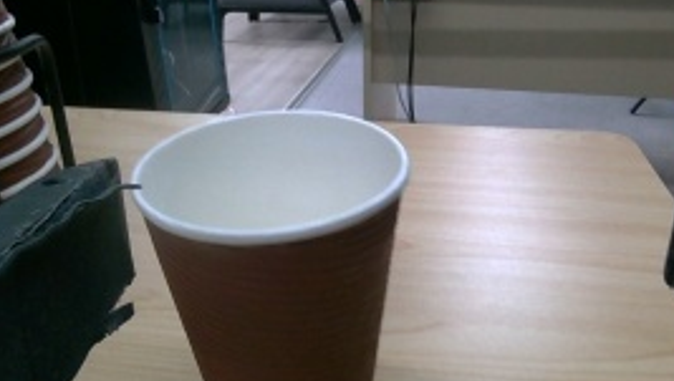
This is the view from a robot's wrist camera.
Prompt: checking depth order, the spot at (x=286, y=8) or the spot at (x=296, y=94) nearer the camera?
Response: The spot at (x=296, y=94) is nearer.

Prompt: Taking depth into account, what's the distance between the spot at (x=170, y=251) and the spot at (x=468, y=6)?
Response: That's roughly 1.41 m.

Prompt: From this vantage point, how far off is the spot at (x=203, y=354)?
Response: Roughly 0.19 m from the viewpoint.

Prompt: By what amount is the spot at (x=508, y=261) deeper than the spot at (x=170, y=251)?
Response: That's about 0.15 m.

